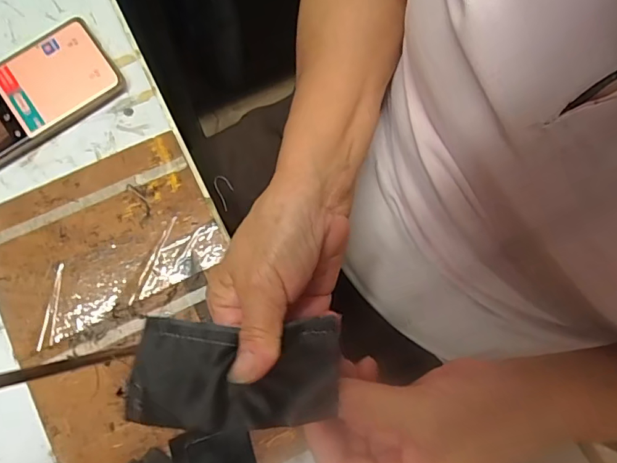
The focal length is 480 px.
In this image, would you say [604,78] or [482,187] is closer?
[604,78]

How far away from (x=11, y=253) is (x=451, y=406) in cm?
33.4

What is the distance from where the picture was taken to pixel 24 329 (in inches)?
13.52

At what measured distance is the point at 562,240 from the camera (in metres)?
0.244

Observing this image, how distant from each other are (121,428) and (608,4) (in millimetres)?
367

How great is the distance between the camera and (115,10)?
0.416 m

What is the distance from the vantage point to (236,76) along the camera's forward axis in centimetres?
97.4

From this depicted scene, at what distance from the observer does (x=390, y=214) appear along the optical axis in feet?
1.127

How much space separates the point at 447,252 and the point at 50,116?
326mm

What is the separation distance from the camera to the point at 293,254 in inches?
9.42

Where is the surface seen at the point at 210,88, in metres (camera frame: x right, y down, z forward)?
(-0.201, -0.287, 0.962)

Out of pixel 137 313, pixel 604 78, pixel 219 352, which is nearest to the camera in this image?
pixel 604 78

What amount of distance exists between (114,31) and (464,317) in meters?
0.372

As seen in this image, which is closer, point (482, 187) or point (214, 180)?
point (482, 187)

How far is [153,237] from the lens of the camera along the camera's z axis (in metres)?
0.367

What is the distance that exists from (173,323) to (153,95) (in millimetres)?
235

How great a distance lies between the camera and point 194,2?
766mm

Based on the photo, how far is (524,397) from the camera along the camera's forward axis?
20.7 centimetres

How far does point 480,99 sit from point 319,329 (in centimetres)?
13.4

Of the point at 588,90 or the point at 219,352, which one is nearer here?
the point at 588,90

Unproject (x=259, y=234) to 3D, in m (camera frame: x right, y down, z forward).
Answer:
(-0.025, 0.002, 0.237)

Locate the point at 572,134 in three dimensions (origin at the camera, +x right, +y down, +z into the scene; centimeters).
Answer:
(11.2, -4.1, 21.4)

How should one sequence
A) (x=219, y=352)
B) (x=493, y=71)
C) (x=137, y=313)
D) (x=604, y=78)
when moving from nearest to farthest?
1. (x=604, y=78)
2. (x=493, y=71)
3. (x=219, y=352)
4. (x=137, y=313)
